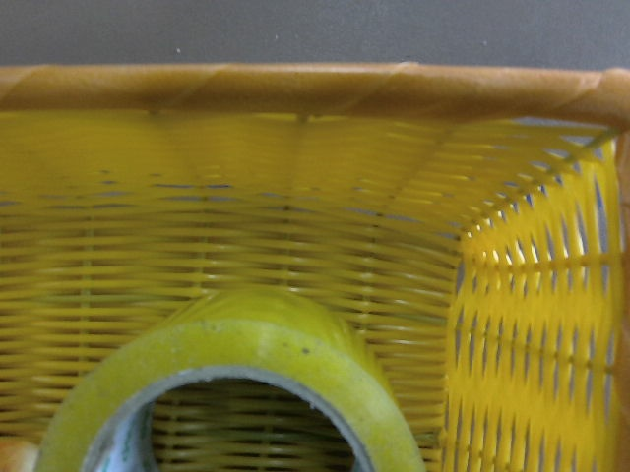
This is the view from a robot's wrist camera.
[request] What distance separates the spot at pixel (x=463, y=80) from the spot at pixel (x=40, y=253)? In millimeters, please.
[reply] 155 mm
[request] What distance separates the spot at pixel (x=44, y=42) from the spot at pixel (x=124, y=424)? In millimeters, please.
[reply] 148 mm
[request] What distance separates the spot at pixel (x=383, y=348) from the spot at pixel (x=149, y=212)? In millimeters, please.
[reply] 98 mm
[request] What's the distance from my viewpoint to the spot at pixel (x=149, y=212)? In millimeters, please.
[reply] 164 mm
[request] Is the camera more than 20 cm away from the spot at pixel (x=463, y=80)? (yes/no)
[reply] No
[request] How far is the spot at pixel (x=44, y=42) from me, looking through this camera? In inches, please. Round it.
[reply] 7 in
